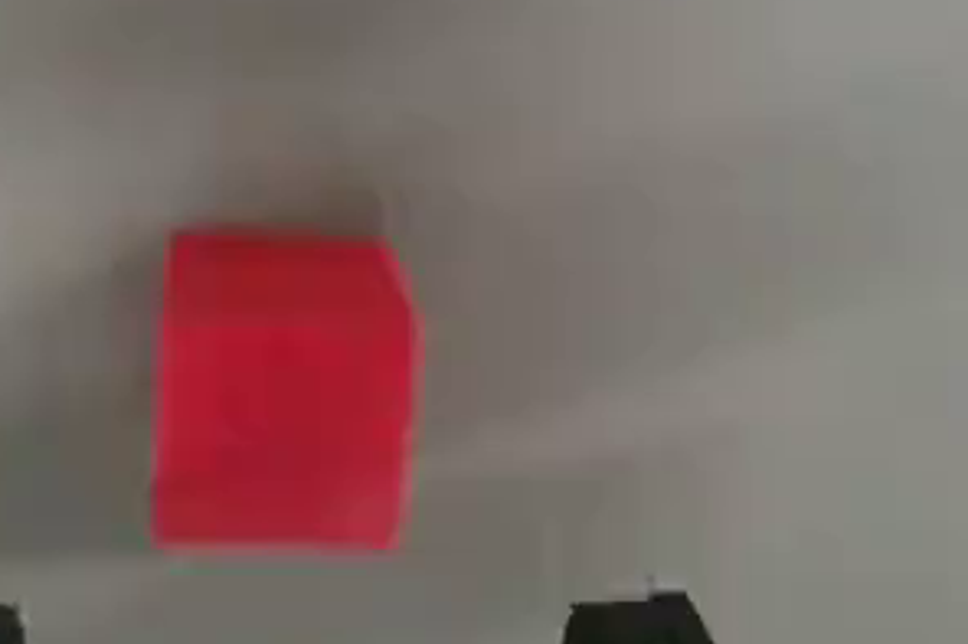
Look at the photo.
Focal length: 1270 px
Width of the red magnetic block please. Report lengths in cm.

3.3 cm

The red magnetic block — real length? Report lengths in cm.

4.7 cm

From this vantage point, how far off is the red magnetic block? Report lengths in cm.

16.4 cm

